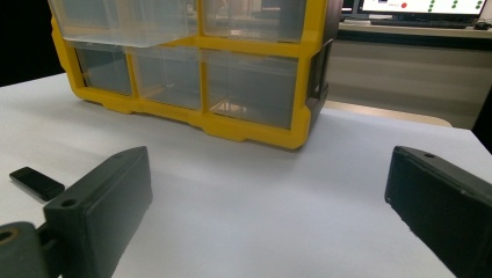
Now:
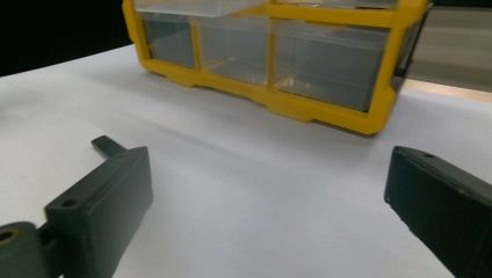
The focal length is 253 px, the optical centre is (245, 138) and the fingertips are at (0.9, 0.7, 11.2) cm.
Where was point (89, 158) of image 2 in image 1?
[7, 191]
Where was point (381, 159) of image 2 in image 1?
[306, 170]
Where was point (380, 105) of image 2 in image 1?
[299, 123]
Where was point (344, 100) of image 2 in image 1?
[271, 120]
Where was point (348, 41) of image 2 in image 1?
[267, 68]
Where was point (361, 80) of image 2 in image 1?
[283, 102]
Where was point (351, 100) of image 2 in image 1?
[277, 119]
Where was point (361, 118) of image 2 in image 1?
[286, 135]
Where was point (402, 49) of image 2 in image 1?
[310, 75]
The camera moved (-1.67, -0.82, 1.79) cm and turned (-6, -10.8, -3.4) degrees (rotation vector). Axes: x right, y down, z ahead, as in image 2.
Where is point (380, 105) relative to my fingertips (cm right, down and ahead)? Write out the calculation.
In image 1: (299, 123)
Lens distortion: small
Without the rotation = (299, 123) rotated by (6, 10.8, 3.4) degrees = (354, 99)
Parallax in x = 354 − 380 = -26 px
Pixels from centre = 354 − 245 = 109 px
Depth = (focal length × move right − pixels from centre × move ahead) ÷ parallax = (253 × (-1.67) − 109 × 1.79) ÷ (-26) = (-422.51 − 195.11) ÷ (-26) = -617.62 ÷ (-26) = 23.8 cm
Right of the camera = (x − centre x) × depth ÷ focal length = (380 − 245) × 23.8 ÷ 253 = 12.7 cm
Down from the camera = (y − centre y) × depth ÷ focal length = (105 − 138) × 23.8 ÷ 253 = -3.1 cm
From the fingertips = (right, down, depth) − fingertips = (12.7, -3.1, 23.8) − (0.9, 0.7, 11.2) = (11.8, -3.8, 12.6) cm
Between the fingers? no
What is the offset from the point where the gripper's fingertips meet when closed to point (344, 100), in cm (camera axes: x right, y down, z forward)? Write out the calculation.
In image 1: (271, 120)
Lens distortion: small
Without the rotation = (271, 120) rotated by (6, 10.8, 3.4) degrees = (323, 95)
Parallax in x = 323 − 344 = -21 px
Pixels from centre = 323 − 245 = 78 px
Depth = (focal length × move right − pixels from centre × move ahead) ÷ parallax = (253 × (-1.67) − 78 × 1.79) ÷ (-21) = (-422.51 − 139.62) ÷ (-21) = -562.13 ÷ (-21) = 26.8 cm
Right of the camera = (x − centre x) × depth ÷ focal length = (344 − 245) × 26.8 ÷ 253 = 10.5 cm
Down from the camera = (y − centre y) × depth ÷ focal length = (100 − 138) × 26.8 ÷ 253 = -4.0 cm
From the fingertips = (right, down, depth) − fingertips = (10.5, -4.0, 26.8) − (0.9, 0.7, 11.2) = (9.6, -4.7, 15.6) cm
Between the fingers? no
